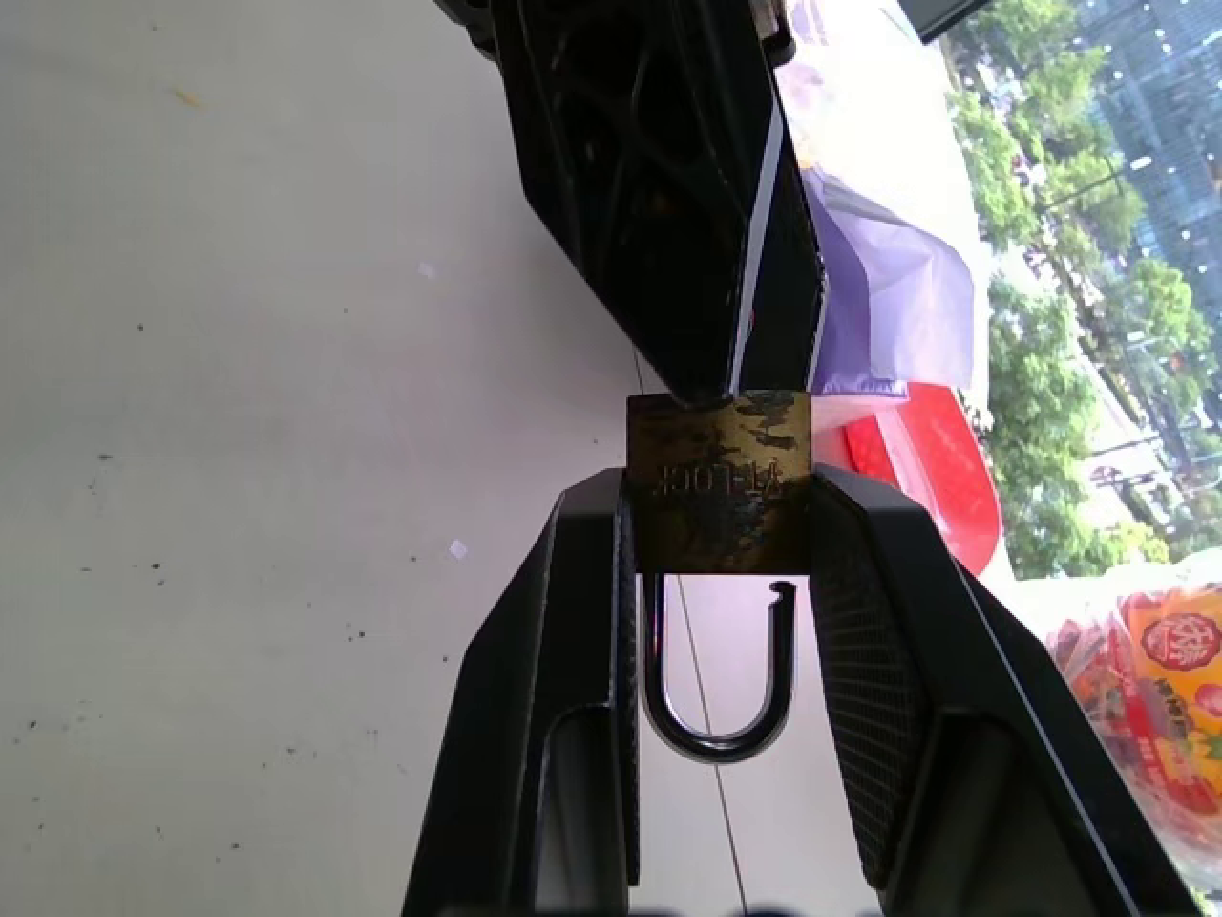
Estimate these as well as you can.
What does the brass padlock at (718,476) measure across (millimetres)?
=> 22 millimetres
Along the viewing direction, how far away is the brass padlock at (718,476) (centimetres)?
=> 9.4 centimetres
